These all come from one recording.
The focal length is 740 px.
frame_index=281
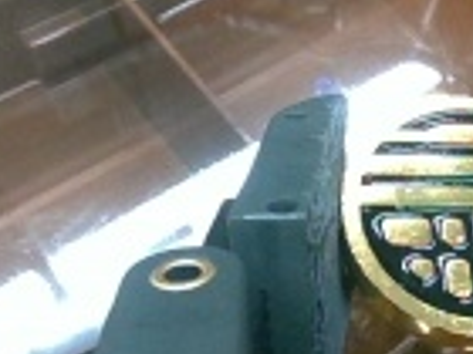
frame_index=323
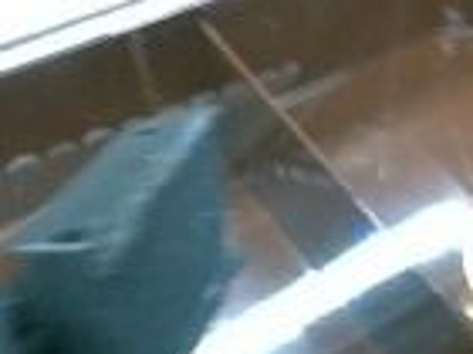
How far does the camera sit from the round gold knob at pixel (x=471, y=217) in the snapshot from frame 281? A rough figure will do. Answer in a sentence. The round gold knob at pixel (x=471, y=217) in the snapshot from frame 281 sits 4 inches from the camera.
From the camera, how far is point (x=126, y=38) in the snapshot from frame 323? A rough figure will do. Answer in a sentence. Point (x=126, y=38) in the snapshot from frame 323 has a depth from the camera of 8 inches.
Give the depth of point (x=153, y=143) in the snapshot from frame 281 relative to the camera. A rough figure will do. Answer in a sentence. The range from the camera to point (x=153, y=143) in the snapshot from frame 281 is 8 inches.
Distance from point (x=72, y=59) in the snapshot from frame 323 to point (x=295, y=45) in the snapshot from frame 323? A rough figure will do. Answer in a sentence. The vector from point (x=295, y=45) in the snapshot from frame 323 to point (x=72, y=59) in the snapshot from frame 323 has a length of 3 inches.
